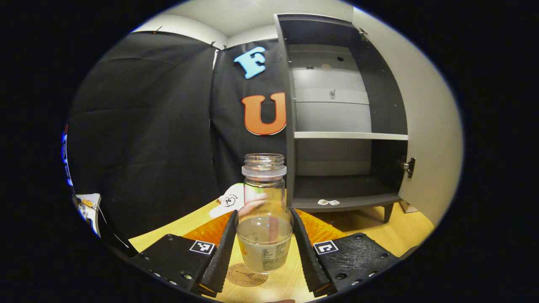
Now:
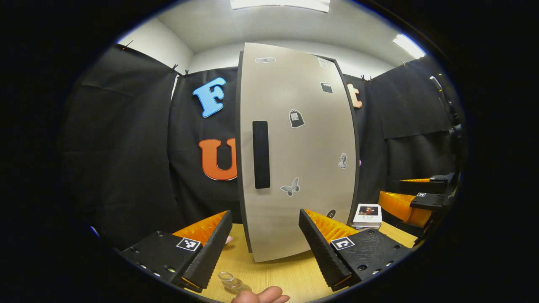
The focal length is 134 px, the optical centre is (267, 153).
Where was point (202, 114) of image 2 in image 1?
[245, 76]
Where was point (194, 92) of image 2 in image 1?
[235, 60]
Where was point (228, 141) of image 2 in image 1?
[272, 96]
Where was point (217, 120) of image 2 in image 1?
[260, 79]
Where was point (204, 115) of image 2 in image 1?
[247, 76]
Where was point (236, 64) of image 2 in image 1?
[274, 36]
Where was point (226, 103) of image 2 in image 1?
[268, 66]
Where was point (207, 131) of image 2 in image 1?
[250, 89]
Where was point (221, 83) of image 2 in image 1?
[261, 50]
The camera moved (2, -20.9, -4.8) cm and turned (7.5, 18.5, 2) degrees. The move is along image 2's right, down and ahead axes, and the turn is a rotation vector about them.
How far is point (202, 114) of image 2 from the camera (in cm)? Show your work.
Same point in image 1: (245, 76)
Lens distortion: too large to triangulate
Depth: about 86.5 cm
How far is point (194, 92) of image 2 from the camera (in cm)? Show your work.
Same point in image 1: (235, 60)
Lens distortion: too large to triangulate
Depth: about 87.2 cm
